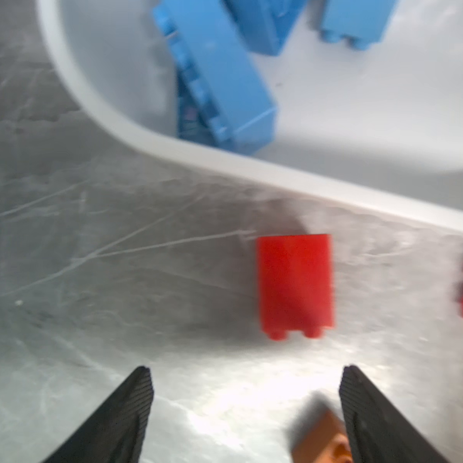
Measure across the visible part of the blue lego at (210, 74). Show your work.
Real size ≈ 2.6 cm
Endpoints: (186, 87), (248, 56)
Apparent size = sqrt((248 - 186)^2 + (87 - 56)^2) = 69 px
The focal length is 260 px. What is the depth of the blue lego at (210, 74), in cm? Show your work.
Distance = focal length * real size / apparent size = 260 * 2.6 / 69 = 9.8 cm
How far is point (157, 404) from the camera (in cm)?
13.7
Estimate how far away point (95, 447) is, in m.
0.061
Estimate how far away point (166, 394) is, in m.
0.138
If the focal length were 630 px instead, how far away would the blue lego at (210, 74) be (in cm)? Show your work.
Distance = focal length * real size / apparent size = 630 * 2.6 / 69 = 23.7 cm
